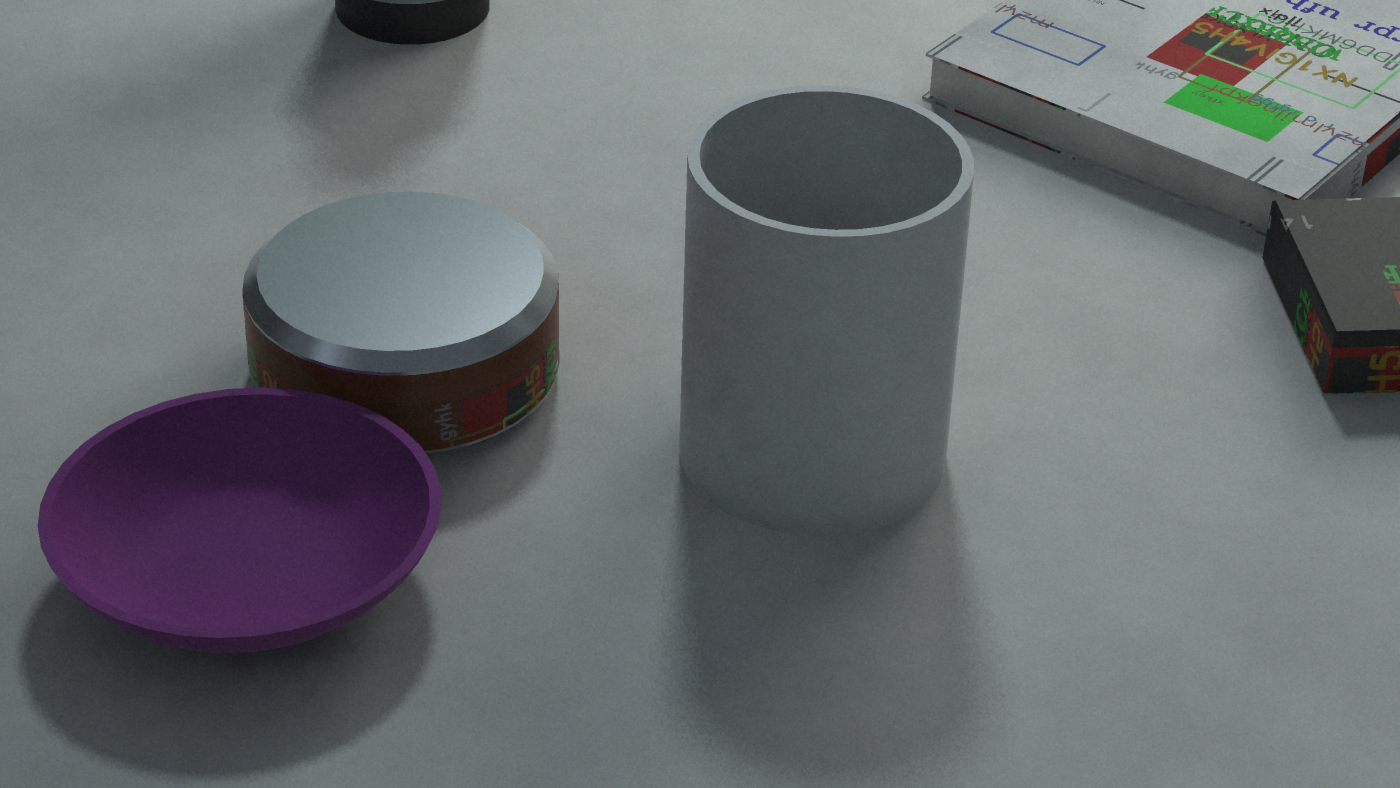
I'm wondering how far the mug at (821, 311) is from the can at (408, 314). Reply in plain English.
120 millimeters
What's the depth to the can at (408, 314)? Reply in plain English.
About 752 millimeters from the camera.
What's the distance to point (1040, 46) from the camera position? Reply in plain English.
It's roughly 913 millimeters from the lens.
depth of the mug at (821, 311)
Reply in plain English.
The camera is 696 millimeters from the mug at (821, 311).
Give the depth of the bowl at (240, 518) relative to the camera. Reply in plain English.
Estimated at 730 millimeters.
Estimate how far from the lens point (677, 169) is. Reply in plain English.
Approximately 879 millimeters.
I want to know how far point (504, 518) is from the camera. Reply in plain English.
Looks like 740 millimeters.
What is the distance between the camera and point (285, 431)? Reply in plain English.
About 743 millimeters from the camera.
